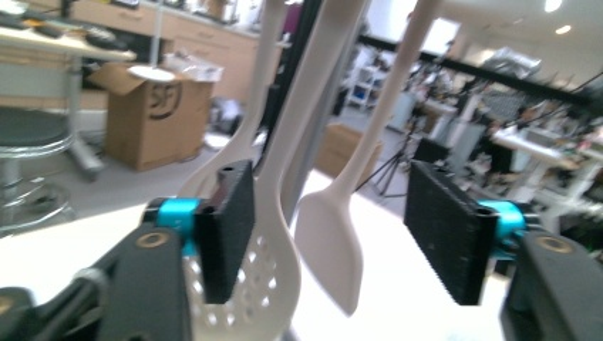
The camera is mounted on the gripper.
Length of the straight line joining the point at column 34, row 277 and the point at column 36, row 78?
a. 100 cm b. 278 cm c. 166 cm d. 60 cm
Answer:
c
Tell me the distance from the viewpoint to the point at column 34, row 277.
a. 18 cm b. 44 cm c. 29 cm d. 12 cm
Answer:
c
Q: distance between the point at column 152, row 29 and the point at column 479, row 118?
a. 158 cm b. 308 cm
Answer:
b
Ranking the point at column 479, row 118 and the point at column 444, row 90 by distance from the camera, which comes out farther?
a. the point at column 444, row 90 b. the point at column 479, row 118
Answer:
a
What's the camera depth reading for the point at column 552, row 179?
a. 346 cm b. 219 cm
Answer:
a
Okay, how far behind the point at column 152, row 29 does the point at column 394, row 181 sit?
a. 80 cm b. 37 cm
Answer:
b
